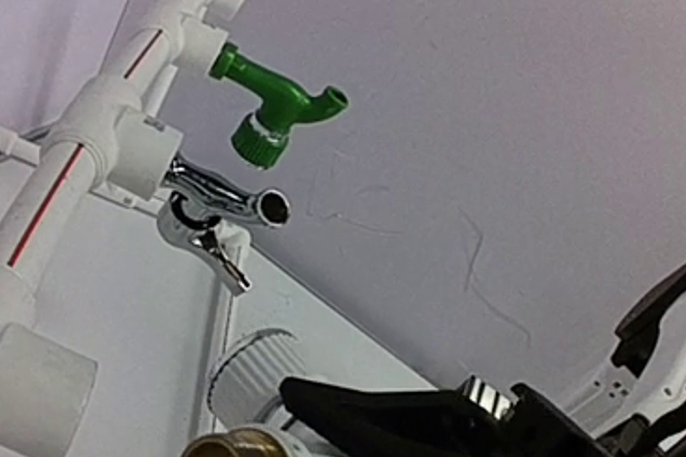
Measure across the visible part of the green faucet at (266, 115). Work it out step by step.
Physical size: about 6.7 cm
Endpoints: (247, 161), (283, 77)
Apparent size = sqrt((283 - 247)^2 + (161 - 77)^2) = 91 px
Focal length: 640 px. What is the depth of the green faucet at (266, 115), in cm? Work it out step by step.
Distance = focal length * physical size / apparent size = 640 * 6.7 / 91 = 47.1 cm
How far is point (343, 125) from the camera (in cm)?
83.8
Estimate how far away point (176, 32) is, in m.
0.387
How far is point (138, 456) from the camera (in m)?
0.593
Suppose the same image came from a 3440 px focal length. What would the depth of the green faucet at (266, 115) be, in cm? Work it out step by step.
Distance = focal length * physical size / apparent size = 3440 * 6.7 / 91 = 253.3 cm
